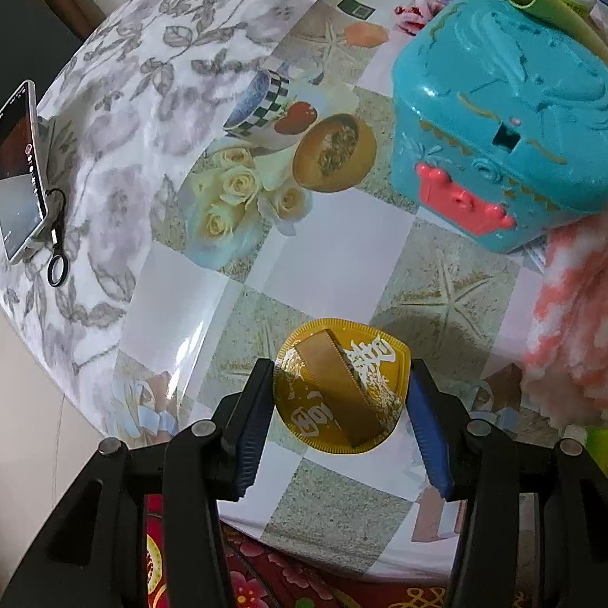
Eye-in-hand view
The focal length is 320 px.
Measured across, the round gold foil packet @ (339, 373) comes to five centimetres.
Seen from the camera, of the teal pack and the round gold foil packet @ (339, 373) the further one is the round gold foil packet.
